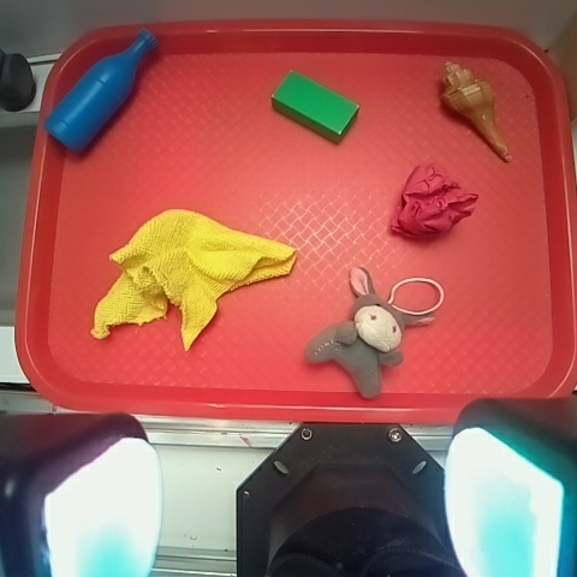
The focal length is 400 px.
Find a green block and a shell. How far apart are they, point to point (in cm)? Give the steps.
Green block: pixel (319, 108), depth ≈ 30.0 cm
Shell: pixel (469, 95), depth ≈ 28.3 cm
Offset in the image plane ≈ 11.0 cm
Depth offset = 30.0 - 28.3 = 1.7 cm
Straight-line distance = √(offset in the image plane² + depth offset²) = √(11.0² + 1.7²) = 11.1 cm
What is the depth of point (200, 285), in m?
0.284
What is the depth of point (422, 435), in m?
0.283
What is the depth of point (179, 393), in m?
0.288
